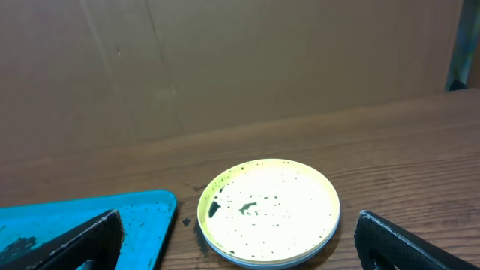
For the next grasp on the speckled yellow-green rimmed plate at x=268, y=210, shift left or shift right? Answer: right
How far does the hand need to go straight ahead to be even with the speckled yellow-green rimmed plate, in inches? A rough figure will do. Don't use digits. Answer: seven inches
